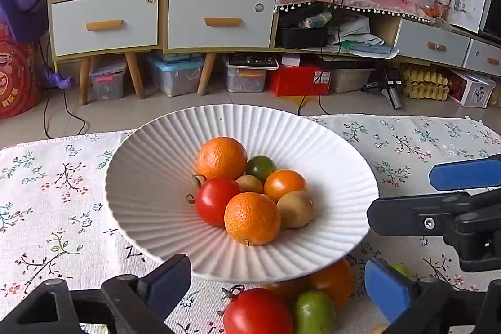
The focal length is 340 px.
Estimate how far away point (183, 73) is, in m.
1.085
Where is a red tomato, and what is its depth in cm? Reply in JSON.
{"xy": [217, 199], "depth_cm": 22.5}
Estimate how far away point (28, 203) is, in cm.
23.4
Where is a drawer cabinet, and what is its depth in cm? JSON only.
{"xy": [163, 20], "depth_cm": 90.6}
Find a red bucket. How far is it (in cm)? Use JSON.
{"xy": [11, 77], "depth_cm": 83.3}
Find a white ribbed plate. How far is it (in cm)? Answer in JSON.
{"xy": [145, 192], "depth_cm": 22.9}
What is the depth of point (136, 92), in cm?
106.2
